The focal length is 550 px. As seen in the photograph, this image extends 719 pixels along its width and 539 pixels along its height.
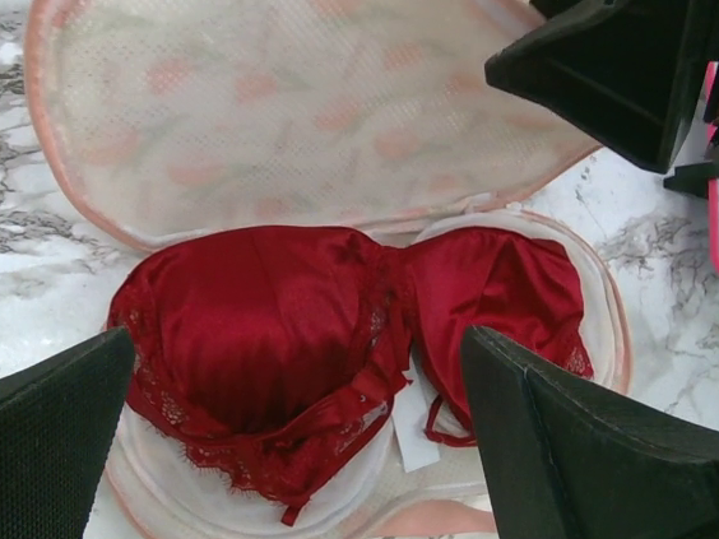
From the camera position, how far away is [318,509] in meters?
0.284

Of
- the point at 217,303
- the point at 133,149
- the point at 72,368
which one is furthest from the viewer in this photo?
the point at 133,149

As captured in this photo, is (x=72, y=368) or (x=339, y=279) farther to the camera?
(x=339, y=279)

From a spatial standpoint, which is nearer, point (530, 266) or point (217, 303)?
point (217, 303)

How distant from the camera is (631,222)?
1.433ft

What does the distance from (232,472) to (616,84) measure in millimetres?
231

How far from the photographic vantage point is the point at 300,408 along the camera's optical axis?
27.8 cm

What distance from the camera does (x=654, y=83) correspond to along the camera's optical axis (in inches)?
7.13

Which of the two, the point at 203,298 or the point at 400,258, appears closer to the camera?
the point at 203,298

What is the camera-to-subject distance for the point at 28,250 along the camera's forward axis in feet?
0.905

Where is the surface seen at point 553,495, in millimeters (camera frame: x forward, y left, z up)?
(94, -32, -38)

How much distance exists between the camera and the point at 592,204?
0.426 m

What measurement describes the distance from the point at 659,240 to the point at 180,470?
0.387 metres

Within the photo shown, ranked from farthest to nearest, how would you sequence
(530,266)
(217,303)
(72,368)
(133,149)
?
(530,266)
(133,149)
(217,303)
(72,368)

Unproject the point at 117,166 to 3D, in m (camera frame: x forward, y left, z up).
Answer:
(0.288, 0.130, 0.055)

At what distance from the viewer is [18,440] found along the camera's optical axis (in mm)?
87

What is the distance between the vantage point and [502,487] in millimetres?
120

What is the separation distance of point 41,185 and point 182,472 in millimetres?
168

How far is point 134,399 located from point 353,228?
146 millimetres

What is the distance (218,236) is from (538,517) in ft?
0.720

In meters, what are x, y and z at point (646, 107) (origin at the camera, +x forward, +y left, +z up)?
(0.191, -0.096, 0.054)

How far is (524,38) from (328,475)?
0.726 ft

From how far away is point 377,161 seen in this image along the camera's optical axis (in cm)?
35.1
